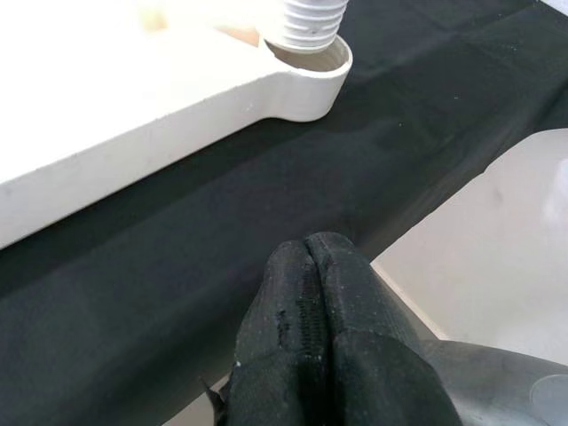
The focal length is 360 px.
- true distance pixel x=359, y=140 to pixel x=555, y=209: 48.3 cm
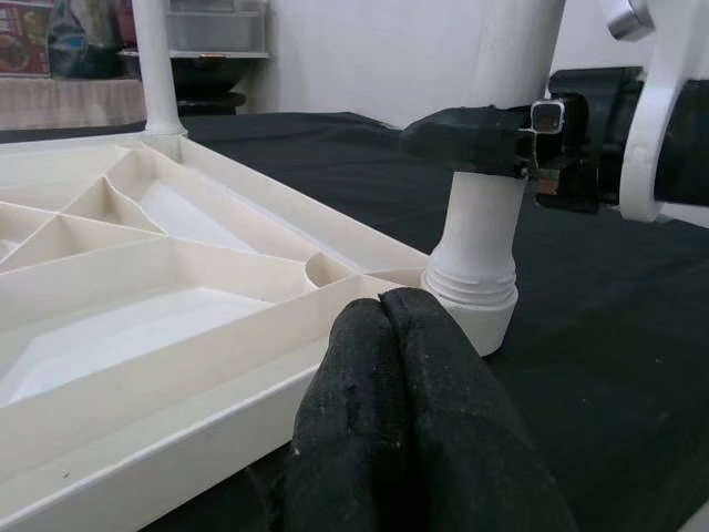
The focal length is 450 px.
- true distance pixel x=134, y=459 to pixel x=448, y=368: 12.8 cm
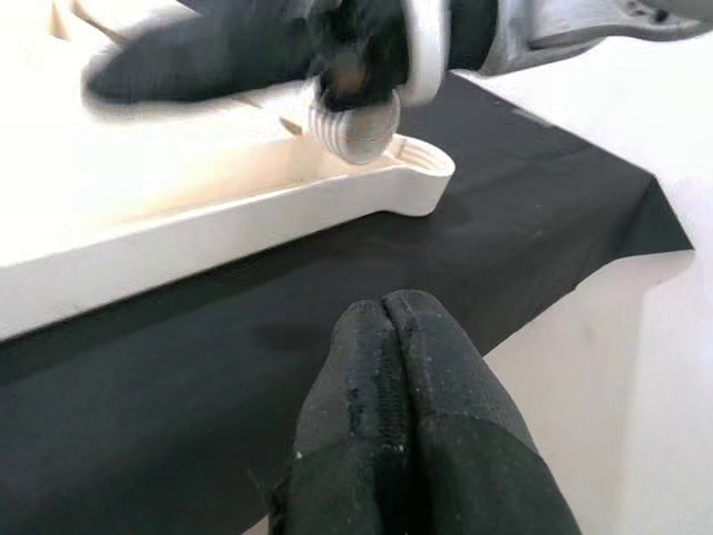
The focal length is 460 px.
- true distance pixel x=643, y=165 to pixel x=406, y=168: 41.7 cm
